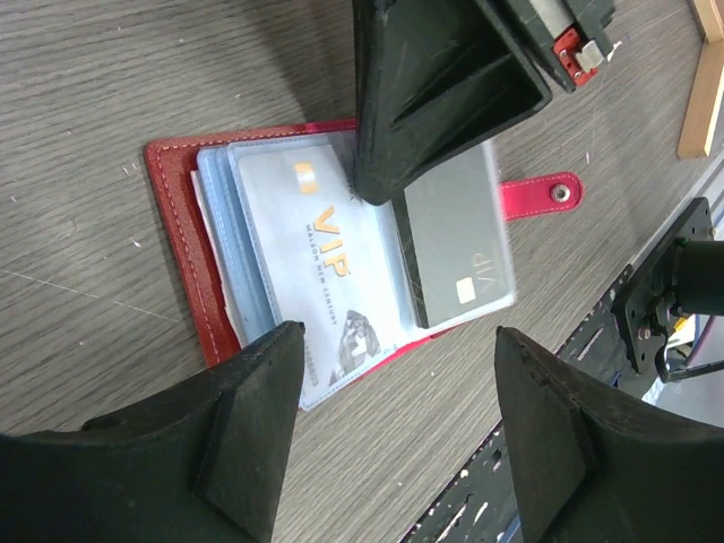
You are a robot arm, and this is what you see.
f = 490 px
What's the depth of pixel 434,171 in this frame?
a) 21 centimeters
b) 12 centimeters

a)

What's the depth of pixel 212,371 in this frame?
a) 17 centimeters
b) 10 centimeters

b)

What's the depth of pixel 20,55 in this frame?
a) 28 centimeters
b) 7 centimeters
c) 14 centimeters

c)

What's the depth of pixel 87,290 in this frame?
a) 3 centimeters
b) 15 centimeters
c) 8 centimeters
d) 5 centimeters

b)

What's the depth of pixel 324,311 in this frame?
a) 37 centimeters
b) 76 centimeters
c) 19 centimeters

c)

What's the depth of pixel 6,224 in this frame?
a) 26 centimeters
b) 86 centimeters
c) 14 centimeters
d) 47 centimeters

c)

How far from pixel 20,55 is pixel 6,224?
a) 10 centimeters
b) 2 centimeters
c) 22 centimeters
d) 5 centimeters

d)

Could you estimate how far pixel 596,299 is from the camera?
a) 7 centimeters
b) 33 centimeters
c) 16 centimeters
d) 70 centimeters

b)

